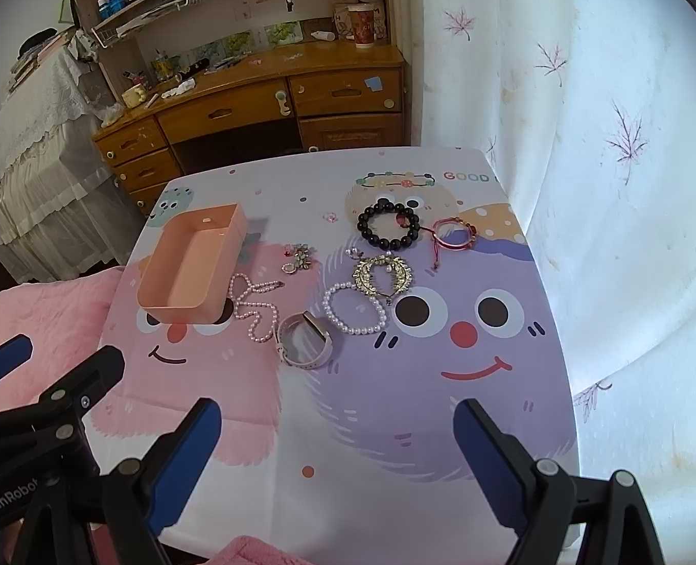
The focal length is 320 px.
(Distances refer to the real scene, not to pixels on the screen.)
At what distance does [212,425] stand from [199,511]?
0.268m

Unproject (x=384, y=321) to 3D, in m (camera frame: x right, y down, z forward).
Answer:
(0.041, 0.043, 0.348)

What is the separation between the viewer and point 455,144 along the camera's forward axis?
0.596 meters

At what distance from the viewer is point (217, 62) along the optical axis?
1.002m

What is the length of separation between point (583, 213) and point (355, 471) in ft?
1.146

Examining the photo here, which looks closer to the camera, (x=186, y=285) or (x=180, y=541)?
(x=180, y=541)

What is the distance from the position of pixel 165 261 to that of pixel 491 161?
581 millimetres

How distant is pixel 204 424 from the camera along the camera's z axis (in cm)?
9.1

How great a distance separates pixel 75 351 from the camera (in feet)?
1.713

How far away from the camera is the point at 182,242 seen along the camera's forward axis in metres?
0.458

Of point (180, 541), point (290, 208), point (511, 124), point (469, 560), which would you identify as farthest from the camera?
point (290, 208)

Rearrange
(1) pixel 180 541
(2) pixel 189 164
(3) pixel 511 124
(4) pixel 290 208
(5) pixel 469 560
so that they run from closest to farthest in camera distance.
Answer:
(5) pixel 469 560, (1) pixel 180 541, (3) pixel 511 124, (4) pixel 290 208, (2) pixel 189 164

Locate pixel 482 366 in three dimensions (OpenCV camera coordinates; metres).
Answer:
(0.148, 0.089, 0.312)

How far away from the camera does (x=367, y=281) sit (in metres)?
0.383

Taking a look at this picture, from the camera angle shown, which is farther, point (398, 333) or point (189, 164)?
point (189, 164)

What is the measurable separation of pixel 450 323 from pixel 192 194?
518mm

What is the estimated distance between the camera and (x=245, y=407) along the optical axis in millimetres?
310

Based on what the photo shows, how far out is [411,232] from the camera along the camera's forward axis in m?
0.413

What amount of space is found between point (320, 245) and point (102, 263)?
1582mm

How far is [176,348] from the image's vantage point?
36.0 centimetres

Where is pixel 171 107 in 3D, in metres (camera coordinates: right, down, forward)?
(-0.583, -0.613, 0.816)

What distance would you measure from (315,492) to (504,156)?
53.1 centimetres
